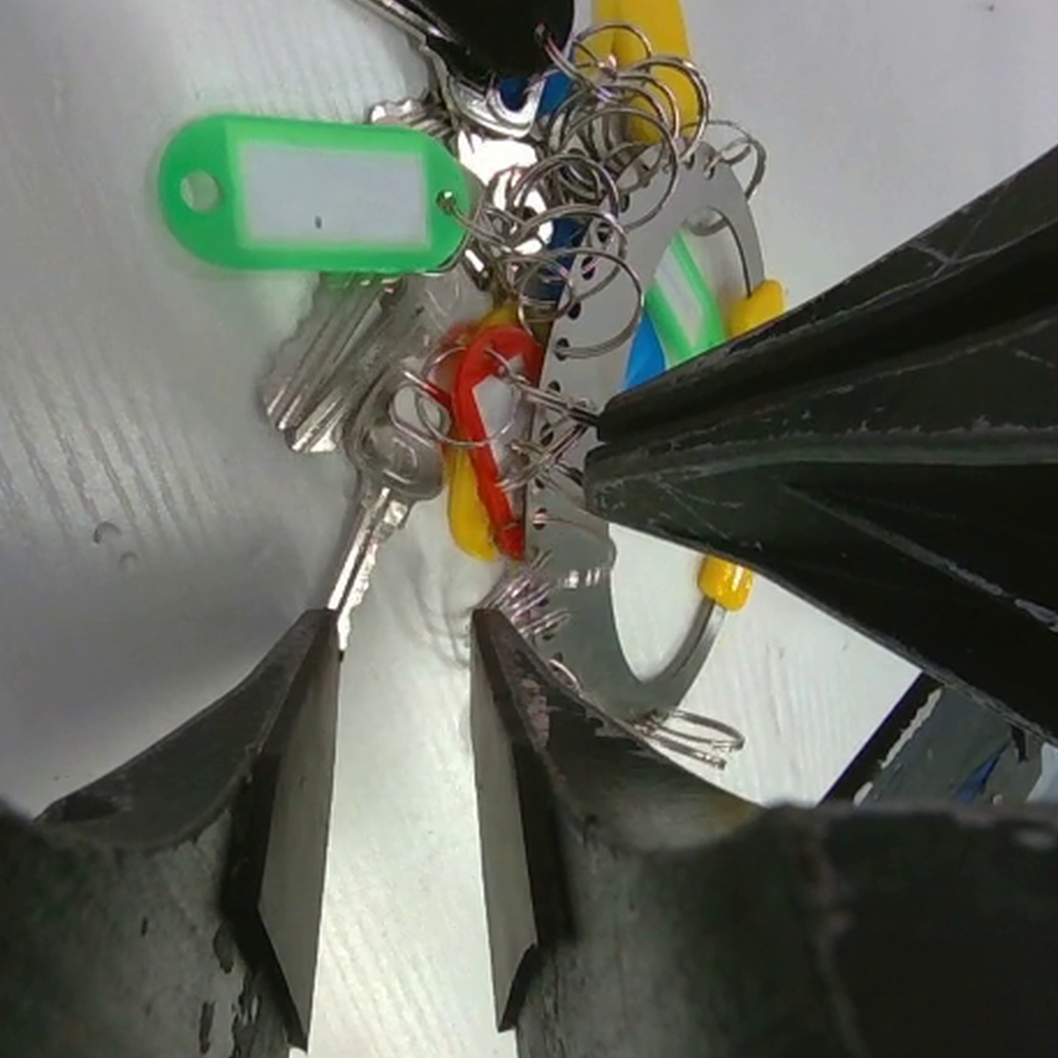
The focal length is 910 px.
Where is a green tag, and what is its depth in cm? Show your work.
Pixel: (258, 190)
Edge pixels: (311, 270), (317, 122)
Size in the image = √((317 − 311)² + (270 − 122)²) = 148 px
Real size ≈ 2.2 cm
Depth = focal length × real size / size in the image = 910 × 2.2 / 148 = 13.5 cm
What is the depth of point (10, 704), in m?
0.12
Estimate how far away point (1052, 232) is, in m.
0.10
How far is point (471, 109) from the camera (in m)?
0.15
